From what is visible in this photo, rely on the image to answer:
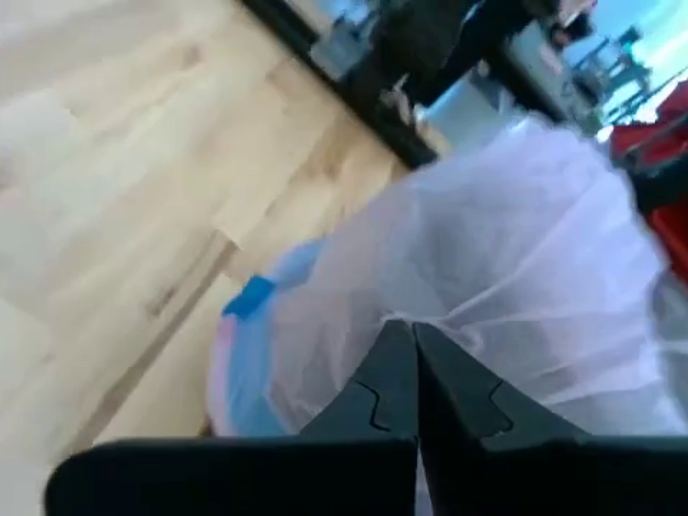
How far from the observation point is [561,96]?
2.989 ft

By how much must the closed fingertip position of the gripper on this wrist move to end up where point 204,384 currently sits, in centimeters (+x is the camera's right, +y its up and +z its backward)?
(-10.8, -6.3, -20.1)

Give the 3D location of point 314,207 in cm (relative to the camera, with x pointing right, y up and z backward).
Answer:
(-2.9, 5.2, -47.9)

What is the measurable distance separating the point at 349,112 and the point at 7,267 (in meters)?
0.459

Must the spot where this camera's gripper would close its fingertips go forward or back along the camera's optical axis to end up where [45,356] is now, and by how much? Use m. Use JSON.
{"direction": "forward", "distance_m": 0.152}

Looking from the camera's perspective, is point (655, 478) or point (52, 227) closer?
point (655, 478)

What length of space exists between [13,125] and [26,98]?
0.092 ft

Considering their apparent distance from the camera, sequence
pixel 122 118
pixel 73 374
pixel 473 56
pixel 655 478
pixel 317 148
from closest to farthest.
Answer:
pixel 655 478 < pixel 73 374 < pixel 122 118 < pixel 317 148 < pixel 473 56

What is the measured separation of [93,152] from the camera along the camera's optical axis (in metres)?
0.344

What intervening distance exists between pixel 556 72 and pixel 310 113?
0.684 m

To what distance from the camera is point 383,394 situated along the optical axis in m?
0.068

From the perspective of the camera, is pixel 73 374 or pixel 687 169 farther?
pixel 687 169

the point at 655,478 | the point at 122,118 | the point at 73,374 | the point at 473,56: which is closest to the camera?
the point at 655,478

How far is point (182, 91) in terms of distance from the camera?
1.436 ft

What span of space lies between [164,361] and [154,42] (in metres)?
0.311

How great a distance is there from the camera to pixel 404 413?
0.063 meters

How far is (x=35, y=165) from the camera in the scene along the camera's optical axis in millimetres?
311

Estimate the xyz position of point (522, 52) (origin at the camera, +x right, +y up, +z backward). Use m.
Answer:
(0.341, 0.393, -0.866)

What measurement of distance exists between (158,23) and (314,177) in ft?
0.689

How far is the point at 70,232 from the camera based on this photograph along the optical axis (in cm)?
30.4

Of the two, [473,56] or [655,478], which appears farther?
[473,56]

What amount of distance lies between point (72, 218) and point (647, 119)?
8.572ft

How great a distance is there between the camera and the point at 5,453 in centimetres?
22.9

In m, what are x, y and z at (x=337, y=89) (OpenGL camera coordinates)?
(-0.007, 0.224, -0.621)

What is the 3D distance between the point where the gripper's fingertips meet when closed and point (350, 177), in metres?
0.458

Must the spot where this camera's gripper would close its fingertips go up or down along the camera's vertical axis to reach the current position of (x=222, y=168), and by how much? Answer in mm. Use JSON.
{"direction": "up", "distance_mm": 100}

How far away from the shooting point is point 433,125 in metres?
0.804
